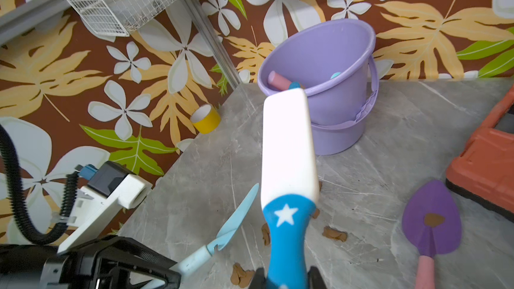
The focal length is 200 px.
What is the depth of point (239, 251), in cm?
39.1
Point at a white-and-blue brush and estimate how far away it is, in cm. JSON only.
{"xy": [289, 179], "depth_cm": 11.4}
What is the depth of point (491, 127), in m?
0.312
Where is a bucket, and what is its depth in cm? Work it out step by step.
Pixel: (331, 48)
Edge pixels: (295, 34), (365, 115)
Size in pixels = sqrt((365 - 295)**2 + (115 - 34)**2) = 107 px
Actual size ~ 21.9 cm
Depth = focal length * actual size / size in pixels = 200 * 21.9 / 107 = 40.9 cm
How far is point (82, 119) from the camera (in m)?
0.497
